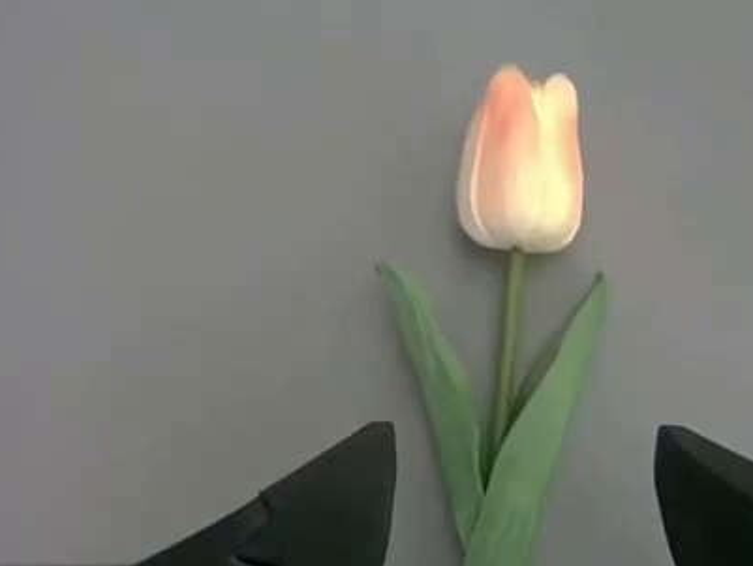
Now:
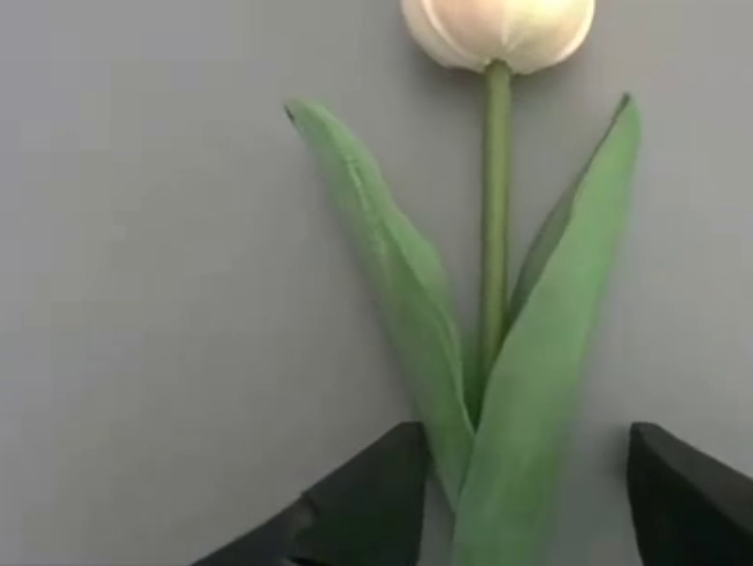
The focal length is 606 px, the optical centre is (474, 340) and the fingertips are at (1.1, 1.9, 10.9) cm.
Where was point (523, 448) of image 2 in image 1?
[518, 505]
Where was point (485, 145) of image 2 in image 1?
[504, 298]
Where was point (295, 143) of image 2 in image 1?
[370, 285]
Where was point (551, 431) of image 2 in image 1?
[538, 492]
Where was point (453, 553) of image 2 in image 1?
out of view
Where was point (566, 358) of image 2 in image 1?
[550, 444]
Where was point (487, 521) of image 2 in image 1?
[489, 557]
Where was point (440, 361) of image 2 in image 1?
[463, 444]
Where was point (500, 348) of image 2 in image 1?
[505, 437]
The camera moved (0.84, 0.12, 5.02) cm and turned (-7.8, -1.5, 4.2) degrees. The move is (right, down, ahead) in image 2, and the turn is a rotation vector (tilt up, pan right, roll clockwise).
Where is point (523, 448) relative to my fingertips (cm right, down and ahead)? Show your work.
Match in image 1: (518, 505)
Lens distortion: small
Corrected for the turn = (518, 505) rotated by (7.8, 1.5, -4.2) degrees = (541, 415)
Disparity in y = 415 − 448 = -33 px
Pixels from centre = 415 − 340 = 75 px
Depth = (focal length × move down − pixels from centre × move ahead) ÷ disparity = (606 × 0.12 − 75 × 5.02) ÷ (-33) = (72.72 − 376.5) ÷ (-33) = -303.78 ÷ (-33) = 9.2 cm
Right of the camera = (x − centre x) × depth ÷ focal length = (523 − 474) × 9.2 ÷ 606 = 0.7 cm
Down from the camera = (y − centre y) × depth ÷ focal length = (448 − 340) × 9.2 ÷ 606 = 1.6 cm
From the fingertips = (right, down, depth) − fingertips = (0.7, 1.6, 9.2) − (1.1, 1.9, 10.9) = (-0.4, -0.3, -1.7) cm
Between the fingers? yes
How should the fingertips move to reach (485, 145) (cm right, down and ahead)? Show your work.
Match in image 1: (504, 298)
Lens distortion: small
Corrected for the turn = (504, 298) rotated by (7.8, 1.5, -4.2) degrees = (514, 211)
Disparity in y = 211 − 145 = 66 px
Pixels from centre = 211 − 340 = -129 px
Depth = (focal length × move down − pixels from centre × move ahead) ÷ disparity = (606 × 0.12 − (-129) × 5.02) ÷ 66 = (72.72 − (-647.58)) ÷ 66 = 720.3 ÷ 66 = 10.9 cm
Right of the camera = (x − centre x) × depth ÷ focal length = (485 − 474) × 10.9 ÷ 606 = 0.2 cm
Down from the camera = (y − centre y) × depth ÷ focal length = (145 − 340) × 10.9 ÷ 606 = -3.5 cm
From the fingertips = (right, down, depth) − fingertips = (0.2, -3.5, 10.9) − (1.1, 1.9, 10.9) = (-0.9, -5.4, 0.0) cm
Between the fingers? no
